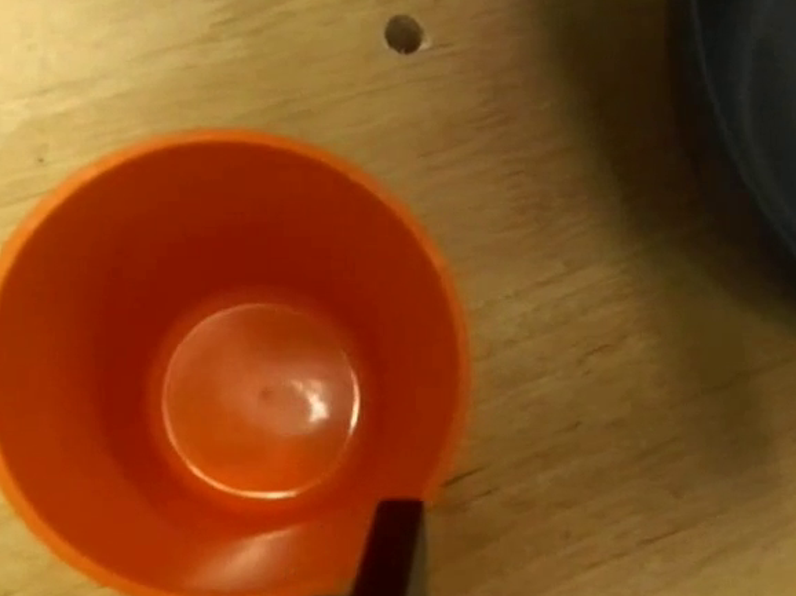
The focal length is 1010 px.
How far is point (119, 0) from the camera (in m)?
0.243
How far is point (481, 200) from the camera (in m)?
0.256
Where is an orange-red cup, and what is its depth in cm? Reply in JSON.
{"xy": [218, 339], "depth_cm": 23.7}
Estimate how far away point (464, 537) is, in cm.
25.2
